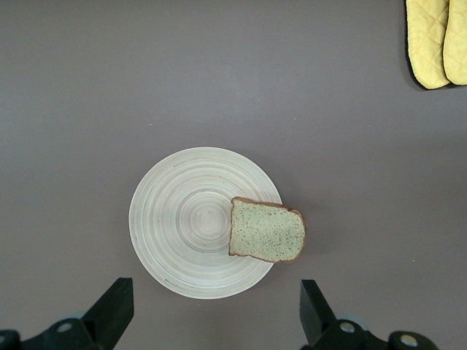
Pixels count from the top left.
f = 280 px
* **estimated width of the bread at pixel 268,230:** 5.4 inches
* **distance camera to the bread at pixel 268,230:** 20.5 inches
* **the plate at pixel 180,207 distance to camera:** 22.1 inches
